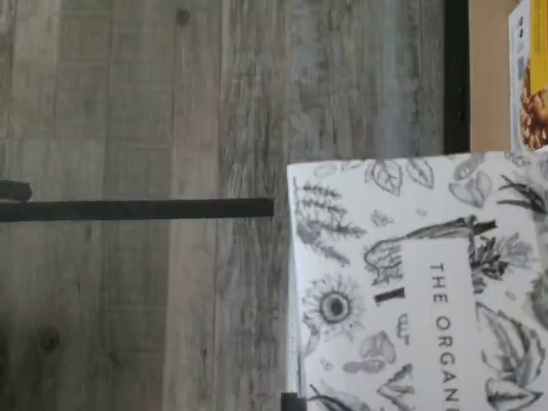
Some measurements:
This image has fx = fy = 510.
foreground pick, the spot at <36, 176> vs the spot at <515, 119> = spot at <515, 119>
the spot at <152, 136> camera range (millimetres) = 517
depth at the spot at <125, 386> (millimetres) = 488
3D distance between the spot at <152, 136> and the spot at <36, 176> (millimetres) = 120
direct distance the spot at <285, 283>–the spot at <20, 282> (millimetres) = 254
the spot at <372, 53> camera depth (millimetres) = 527
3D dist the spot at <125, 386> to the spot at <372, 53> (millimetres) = 406
